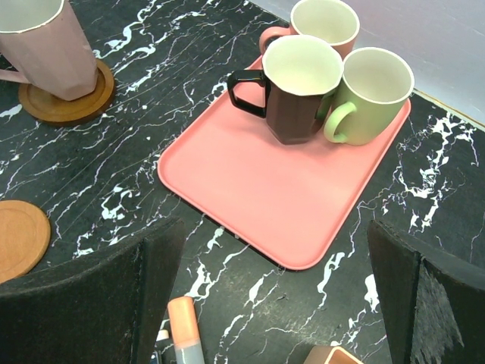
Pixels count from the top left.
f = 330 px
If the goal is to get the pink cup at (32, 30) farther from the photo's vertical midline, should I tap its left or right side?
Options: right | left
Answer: right
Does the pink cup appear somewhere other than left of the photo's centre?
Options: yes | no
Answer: no
